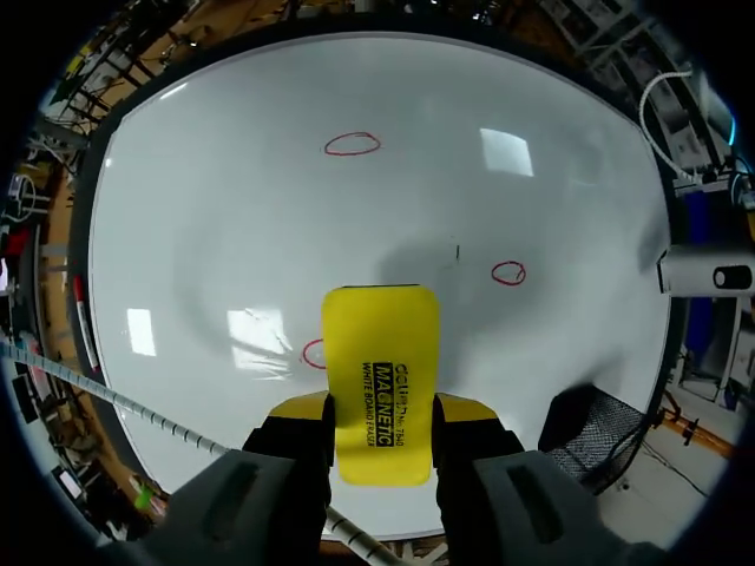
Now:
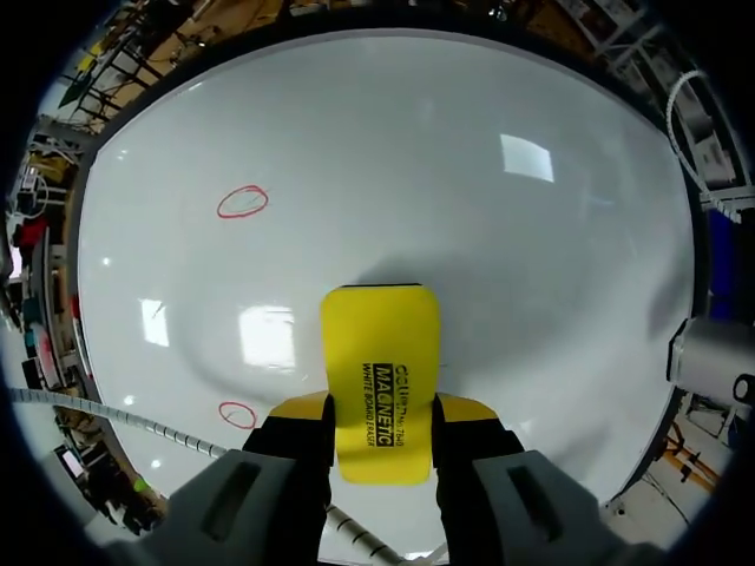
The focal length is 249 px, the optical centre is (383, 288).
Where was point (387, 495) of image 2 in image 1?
hidden
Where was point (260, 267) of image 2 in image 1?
[374, 194]
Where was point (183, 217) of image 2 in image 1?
[275, 155]
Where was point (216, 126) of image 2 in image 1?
[308, 85]
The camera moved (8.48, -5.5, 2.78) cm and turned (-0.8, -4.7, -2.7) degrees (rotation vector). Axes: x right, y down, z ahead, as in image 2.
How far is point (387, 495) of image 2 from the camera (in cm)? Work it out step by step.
Same point in image 1: hidden, so can't triangulate
Depth ≈ 15.0 cm
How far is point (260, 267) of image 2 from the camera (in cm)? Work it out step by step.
Same point in image 1: (374, 194)
Lens distortion: too large to triangulate
Depth ≈ 13.7 cm
